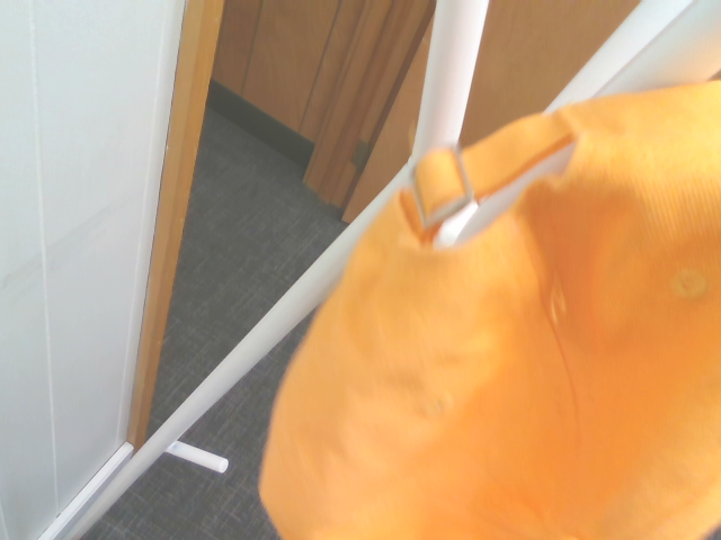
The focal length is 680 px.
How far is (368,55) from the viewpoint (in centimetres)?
175.5

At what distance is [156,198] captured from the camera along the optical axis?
2.696 ft

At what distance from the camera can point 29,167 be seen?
574 millimetres

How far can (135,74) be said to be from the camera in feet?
2.086

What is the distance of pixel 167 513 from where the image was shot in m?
1.396

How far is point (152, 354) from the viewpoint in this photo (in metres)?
1.095

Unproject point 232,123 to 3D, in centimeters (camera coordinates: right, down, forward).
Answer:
(-40.6, -44.3, 215.2)

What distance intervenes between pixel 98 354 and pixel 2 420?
0.169m

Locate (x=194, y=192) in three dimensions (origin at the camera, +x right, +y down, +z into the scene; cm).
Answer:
(-47.1, -20.0, 192.6)

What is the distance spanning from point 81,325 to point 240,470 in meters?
0.761

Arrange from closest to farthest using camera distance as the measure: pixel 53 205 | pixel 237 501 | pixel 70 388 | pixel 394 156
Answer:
pixel 53 205 < pixel 70 388 < pixel 237 501 < pixel 394 156

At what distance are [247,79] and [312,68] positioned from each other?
9.65 inches

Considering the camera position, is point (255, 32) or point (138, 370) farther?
point (255, 32)

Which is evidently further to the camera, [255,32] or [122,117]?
[255,32]

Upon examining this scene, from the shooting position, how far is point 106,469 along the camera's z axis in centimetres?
125.5

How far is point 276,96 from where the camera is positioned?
2031 millimetres

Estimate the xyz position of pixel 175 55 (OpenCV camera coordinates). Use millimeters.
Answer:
(-183, -204, 673)

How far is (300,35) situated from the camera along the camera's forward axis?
1869 mm

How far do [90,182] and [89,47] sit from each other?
157mm

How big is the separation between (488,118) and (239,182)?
2.452ft

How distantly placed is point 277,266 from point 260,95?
55.2cm

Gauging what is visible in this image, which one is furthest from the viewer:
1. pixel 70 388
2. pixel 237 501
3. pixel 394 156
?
pixel 394 156

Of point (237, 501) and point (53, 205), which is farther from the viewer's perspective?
point (237, 501)
